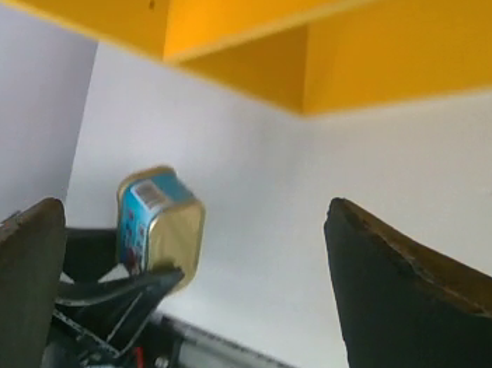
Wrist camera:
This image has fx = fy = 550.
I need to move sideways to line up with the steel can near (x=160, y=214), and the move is 27 mm to the left.
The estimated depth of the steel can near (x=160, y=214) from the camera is 401 mm.
